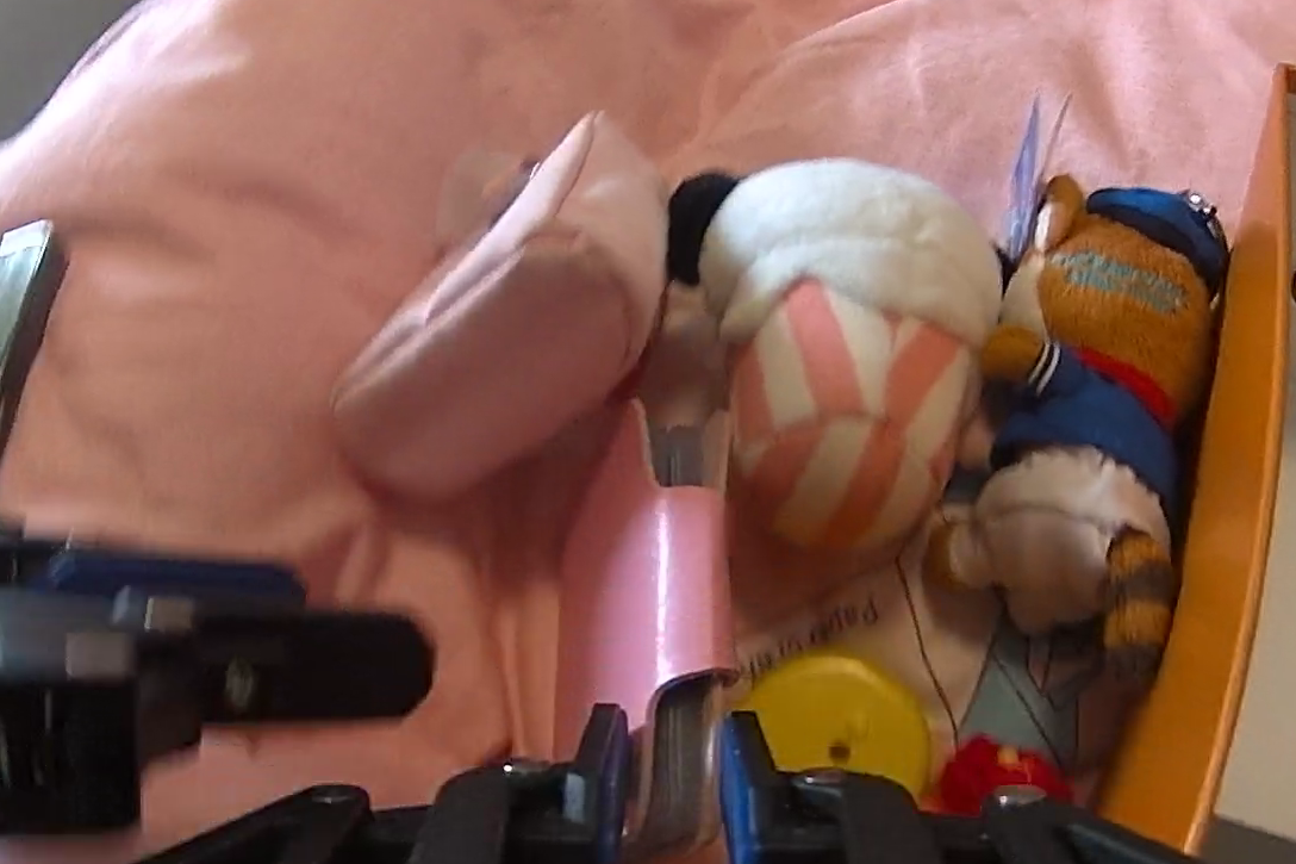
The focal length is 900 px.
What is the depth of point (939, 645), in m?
0.229
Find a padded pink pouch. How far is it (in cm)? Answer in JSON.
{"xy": [530, 328], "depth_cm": 19.8}
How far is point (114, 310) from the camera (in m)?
0.192
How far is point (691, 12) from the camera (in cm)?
32.2
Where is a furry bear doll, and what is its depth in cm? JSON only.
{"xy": [1100, 349], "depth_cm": 20.4}
